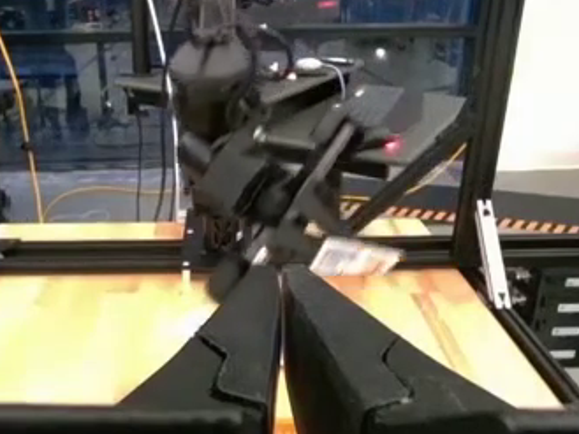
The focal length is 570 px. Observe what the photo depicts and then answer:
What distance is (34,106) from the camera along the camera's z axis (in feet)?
11.129

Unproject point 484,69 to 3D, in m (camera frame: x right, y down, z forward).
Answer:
(0.231, -0.177, 0.699)

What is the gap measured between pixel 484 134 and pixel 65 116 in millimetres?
3219

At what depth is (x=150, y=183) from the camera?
10.669 feet

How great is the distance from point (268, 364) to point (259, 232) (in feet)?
1.273

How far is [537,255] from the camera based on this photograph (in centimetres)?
82.6

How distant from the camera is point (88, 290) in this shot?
2.444ft

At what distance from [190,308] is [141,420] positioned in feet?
2.313

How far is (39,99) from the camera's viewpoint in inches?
133.19

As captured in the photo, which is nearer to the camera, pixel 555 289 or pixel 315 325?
pixel 315 325

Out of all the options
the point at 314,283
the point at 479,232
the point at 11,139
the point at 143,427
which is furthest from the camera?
the point at 11,139

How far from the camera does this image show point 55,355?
0.624 m

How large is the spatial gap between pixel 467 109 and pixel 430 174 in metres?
0.102

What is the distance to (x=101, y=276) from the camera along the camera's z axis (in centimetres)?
77.8

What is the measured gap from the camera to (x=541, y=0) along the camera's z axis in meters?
3.241

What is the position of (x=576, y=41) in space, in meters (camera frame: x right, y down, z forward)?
(1.612, -1.001, 3.353)

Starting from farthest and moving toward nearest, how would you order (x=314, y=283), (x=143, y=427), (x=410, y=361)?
(x=314, y=283)
(x=410, y=361)
(x=143, y=427)

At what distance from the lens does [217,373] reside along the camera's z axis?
0.064 metres

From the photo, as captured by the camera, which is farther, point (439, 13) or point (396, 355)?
point (439, 13)

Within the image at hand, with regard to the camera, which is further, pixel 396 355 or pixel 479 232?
pixel 479 232

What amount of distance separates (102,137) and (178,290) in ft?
9.926

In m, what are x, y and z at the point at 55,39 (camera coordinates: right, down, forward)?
(-1.415, -1.074, 3.262)

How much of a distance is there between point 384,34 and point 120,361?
324.9 centimetres
